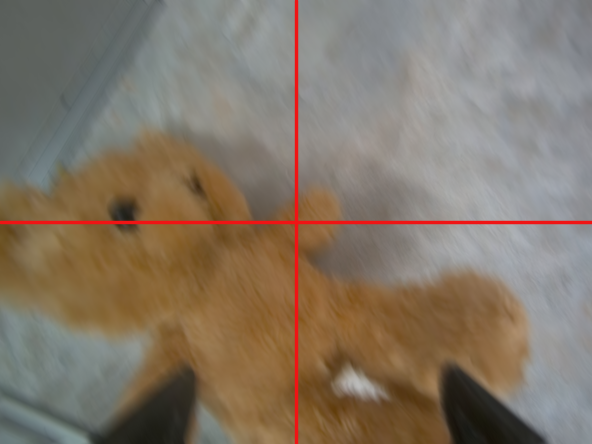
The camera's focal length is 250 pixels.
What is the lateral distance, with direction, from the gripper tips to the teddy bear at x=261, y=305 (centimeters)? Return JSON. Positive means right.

{"right_cm": -3.0}

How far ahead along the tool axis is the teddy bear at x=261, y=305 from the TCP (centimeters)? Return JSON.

{"answer_cm": 5.1}

